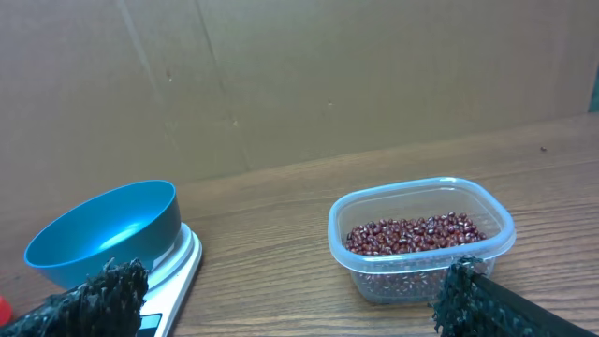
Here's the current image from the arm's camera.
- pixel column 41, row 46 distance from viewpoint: 57.0 centimetres
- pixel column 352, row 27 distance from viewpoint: 51.9 centimetres
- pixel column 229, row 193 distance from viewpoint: 58.2 centimetres
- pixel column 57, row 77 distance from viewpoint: 59.3 centimetres
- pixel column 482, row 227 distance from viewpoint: 29.4 centimetres
